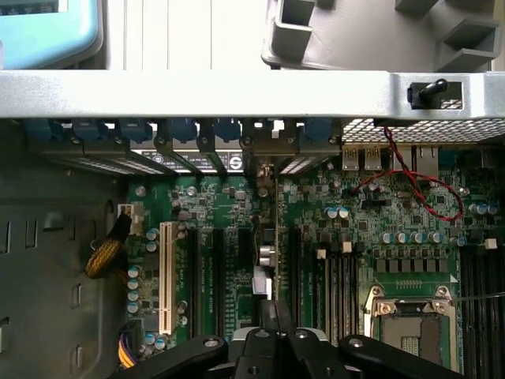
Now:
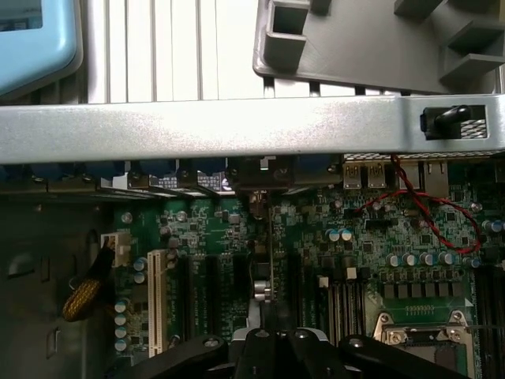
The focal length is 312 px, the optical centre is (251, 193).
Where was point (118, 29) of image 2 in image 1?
[136, 16]
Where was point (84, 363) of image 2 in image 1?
[100, 320]
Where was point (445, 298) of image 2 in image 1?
[432, 274]
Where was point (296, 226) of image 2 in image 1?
[297, 203]
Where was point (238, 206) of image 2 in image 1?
[244, 183]
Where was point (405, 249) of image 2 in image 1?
[397, 229]
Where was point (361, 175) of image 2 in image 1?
[359, 158]
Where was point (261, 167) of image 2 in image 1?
[272, 136]
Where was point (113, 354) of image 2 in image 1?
[126, 315]
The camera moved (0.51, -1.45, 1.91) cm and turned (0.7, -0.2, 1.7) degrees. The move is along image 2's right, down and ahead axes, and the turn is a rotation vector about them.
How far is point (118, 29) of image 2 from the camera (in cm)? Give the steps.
Same point in image 1: (136, 16)
Lens distortion: small
With the camera's turn undone = (136, 16) rotated by (-0.7, 0.2, -1.7) degrees = (133, 25)
Disparity in x = 133 - 118 = 15 px
Pixels from centre = 133 - 251 = -118 px
Depth = (focal length · move right - pixels from centre · move ahead) / disparity = (312 · 0.51 - (-118) · 1.91) / 15 = (159.12 - (-225.38)) / 15 = 384.5 / 15 = 25.6 cm
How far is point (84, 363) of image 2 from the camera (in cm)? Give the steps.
Same point in image 1: (100, 320)
Lens distortion: small
With the camera's turn undone = (100, 320) rotated by (-0.7, 0.2, -1.7) degrees = (104, 329)
Disparity in y = 329 - 363 = -34 px
Pixels from centre = 329 - 193 = 136 px
Depth = (focal length · move down - pixels from centre · move ahead) / disparity = (312 · (-1.45) - 136 · 1.91) / (-34) = (-452.4 - 259.76) / (-34) = -712.16 / (-34) = 20.9 cm
